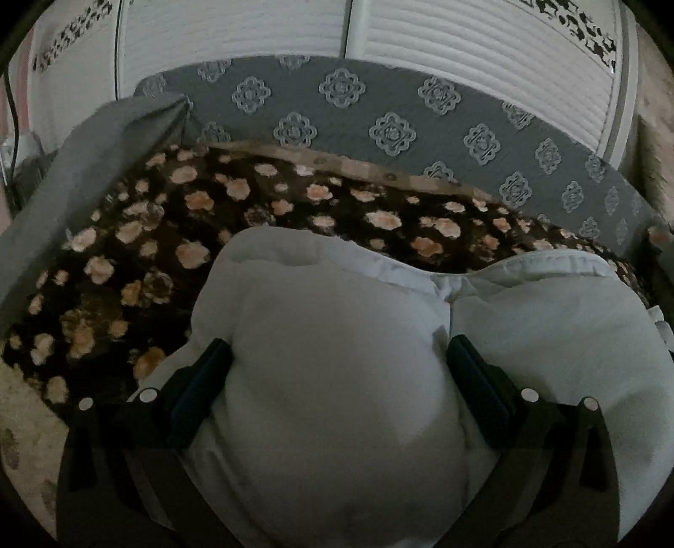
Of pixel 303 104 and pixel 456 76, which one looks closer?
pixel 303 104

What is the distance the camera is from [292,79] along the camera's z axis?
39.9 cm

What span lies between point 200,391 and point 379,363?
0.222 ft

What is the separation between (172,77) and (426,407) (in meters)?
0.738

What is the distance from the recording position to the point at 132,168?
12.25 inches

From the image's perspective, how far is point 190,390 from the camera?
7.2cm

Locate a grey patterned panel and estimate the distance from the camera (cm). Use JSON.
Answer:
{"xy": [379, 118], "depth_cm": 42.0}

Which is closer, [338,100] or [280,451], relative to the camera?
[280,451]

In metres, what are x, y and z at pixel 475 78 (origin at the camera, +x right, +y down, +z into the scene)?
(0.393, -0.549, 0.506)

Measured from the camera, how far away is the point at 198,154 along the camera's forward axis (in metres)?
0.373

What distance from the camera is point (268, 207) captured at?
335 mm

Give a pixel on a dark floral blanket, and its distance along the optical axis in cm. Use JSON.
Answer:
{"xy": [168, 235], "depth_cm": 26.6}

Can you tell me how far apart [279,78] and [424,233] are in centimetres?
40.7

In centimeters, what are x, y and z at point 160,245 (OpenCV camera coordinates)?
(-20.8, -3.1, 25.5)

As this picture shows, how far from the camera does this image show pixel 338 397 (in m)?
0.084

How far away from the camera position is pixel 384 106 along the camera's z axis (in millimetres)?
410

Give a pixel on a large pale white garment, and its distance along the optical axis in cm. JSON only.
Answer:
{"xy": [337, 337], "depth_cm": 9.9}

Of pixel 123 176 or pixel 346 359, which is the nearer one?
pixel 346 359

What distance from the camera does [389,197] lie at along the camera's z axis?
38.7 centimetres

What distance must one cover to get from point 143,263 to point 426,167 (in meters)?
0.485
